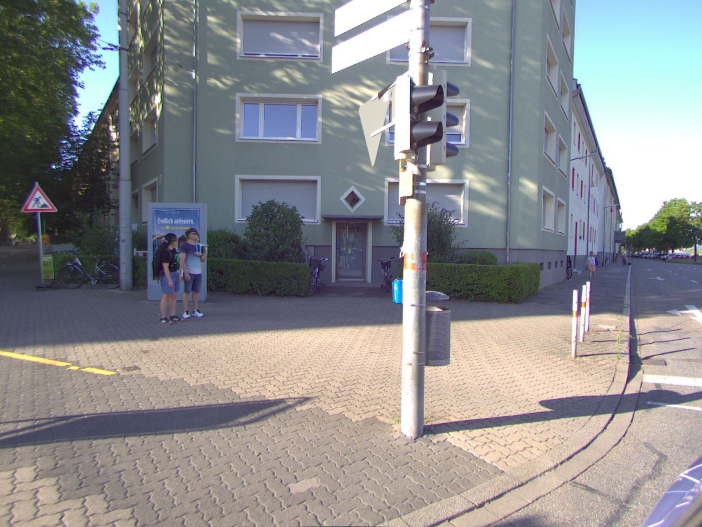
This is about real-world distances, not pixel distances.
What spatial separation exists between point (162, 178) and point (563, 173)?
1833 cm

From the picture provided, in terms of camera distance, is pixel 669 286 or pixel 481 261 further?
pixel 669 286

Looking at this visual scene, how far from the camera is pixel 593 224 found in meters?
41.8

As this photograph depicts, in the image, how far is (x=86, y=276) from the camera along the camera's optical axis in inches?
497

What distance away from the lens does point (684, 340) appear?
8.33 meters

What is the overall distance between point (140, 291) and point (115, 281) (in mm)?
1112

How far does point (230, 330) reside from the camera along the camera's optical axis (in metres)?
7.48

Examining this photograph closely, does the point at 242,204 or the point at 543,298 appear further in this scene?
the point at 242,204

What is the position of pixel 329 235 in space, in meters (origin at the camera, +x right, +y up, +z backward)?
(-0.82, 0.99, -16.19)

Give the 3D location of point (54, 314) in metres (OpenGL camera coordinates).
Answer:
(-5.86, -0.96, -8.53)

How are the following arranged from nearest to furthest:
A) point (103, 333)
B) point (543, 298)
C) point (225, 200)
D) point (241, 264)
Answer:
1. point (103, 333)
2. point (241, 264)
3. point (543, 298)
4. point (225, 200)

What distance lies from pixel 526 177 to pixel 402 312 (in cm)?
912

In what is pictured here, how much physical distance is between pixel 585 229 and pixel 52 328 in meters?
35.8

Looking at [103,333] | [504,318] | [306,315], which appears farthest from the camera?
[504,318]

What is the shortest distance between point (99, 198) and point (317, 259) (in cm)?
1515

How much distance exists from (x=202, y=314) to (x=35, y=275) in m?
10.2

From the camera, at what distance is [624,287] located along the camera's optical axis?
64.1 ft

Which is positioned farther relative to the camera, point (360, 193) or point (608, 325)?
point (360, 193)

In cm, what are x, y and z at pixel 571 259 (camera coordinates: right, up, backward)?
(1287, 22, -2569)

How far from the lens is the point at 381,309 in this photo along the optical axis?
10661 millimetres

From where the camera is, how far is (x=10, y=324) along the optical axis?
24.5 ft

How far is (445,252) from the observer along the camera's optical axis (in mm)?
13908

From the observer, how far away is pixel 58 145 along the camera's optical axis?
62.8 ft
